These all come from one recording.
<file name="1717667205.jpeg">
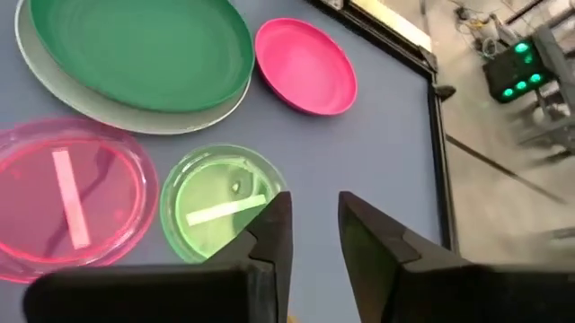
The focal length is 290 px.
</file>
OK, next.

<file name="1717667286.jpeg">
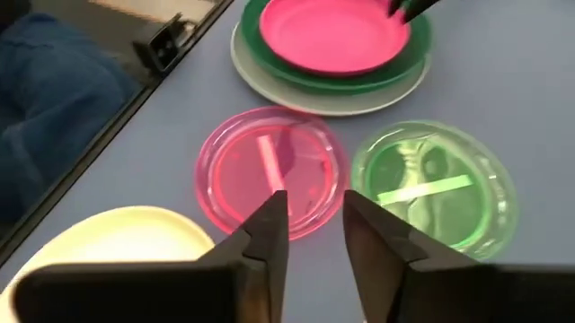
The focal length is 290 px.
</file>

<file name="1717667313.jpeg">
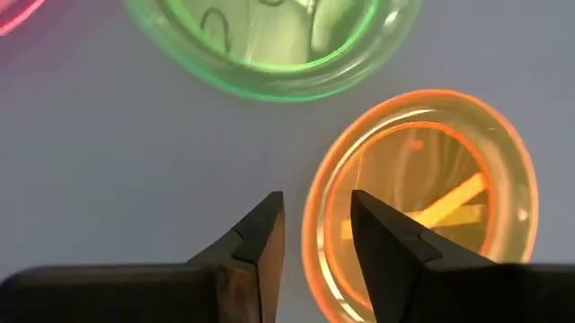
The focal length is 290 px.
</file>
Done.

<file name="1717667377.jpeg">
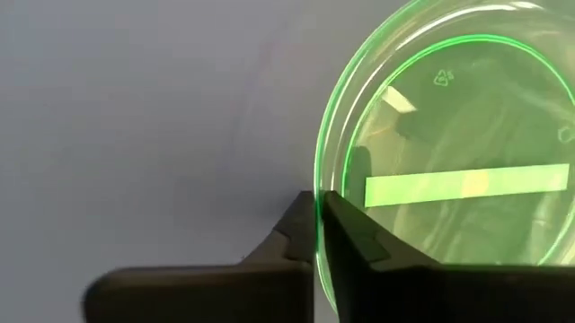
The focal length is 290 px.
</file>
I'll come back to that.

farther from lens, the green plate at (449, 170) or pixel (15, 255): green plate at (449, 170)
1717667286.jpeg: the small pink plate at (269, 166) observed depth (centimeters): 31
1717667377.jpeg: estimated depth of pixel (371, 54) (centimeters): 11
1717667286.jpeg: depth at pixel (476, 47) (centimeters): 41
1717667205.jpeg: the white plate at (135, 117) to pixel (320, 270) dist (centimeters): 29
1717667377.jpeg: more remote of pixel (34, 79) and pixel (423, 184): pixel (423, 184)
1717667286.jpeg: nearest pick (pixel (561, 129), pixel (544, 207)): pixel (544, 207)
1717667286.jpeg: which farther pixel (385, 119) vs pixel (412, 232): pixel (385, 119)
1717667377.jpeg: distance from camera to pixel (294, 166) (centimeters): 11
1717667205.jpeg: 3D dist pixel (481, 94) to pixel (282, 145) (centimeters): 340
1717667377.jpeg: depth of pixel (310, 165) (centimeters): 11
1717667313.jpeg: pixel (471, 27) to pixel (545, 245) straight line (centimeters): 16
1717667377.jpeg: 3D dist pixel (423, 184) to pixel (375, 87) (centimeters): 4
